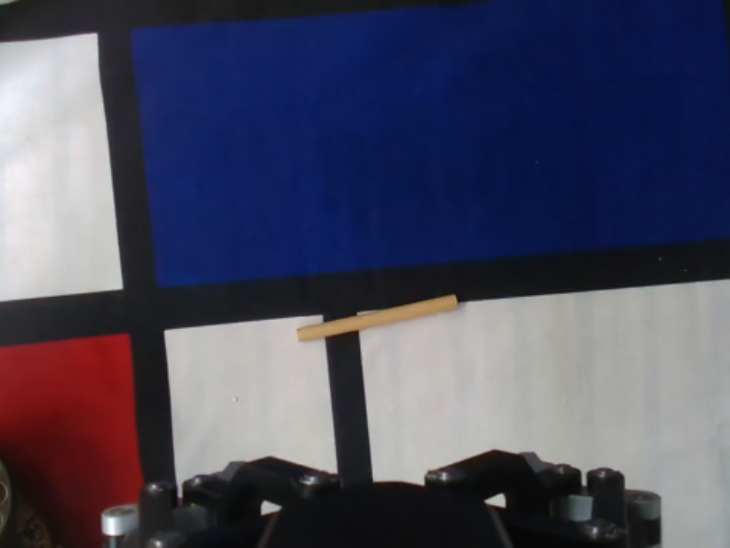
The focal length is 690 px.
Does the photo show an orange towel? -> no
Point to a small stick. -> (377, 318)
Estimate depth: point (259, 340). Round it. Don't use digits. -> forty-three centimetres
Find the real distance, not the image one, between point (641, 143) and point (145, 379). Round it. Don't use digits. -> thirty-four centimetres
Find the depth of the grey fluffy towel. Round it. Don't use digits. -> not in the image
